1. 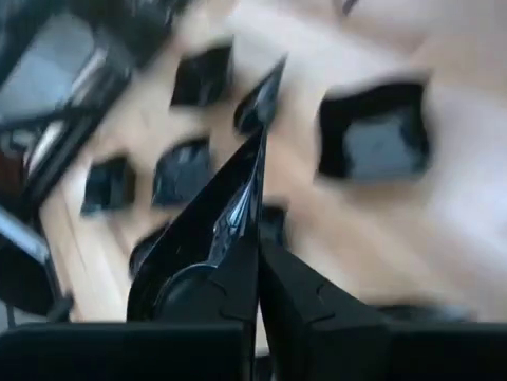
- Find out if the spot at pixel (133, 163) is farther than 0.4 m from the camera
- Yes
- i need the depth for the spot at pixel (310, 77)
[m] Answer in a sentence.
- It's 0.387 m away.
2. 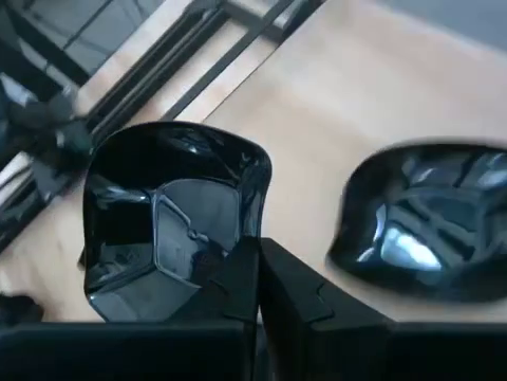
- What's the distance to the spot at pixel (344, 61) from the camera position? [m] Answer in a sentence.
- The camera is 0.271 m from the spot at pixel (344, 61).
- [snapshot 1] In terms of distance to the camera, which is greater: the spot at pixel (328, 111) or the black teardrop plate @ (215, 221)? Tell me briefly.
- Probably the spot at pixel (328, 111).
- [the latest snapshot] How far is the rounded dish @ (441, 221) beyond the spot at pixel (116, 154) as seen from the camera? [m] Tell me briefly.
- Estimated 0.061 m.
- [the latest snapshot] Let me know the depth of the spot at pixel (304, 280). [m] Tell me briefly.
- Close to 0.077 m.
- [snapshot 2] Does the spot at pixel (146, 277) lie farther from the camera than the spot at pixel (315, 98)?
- No
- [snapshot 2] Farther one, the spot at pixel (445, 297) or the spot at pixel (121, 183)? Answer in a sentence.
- The more distant is the spot at pixel (445, 297).
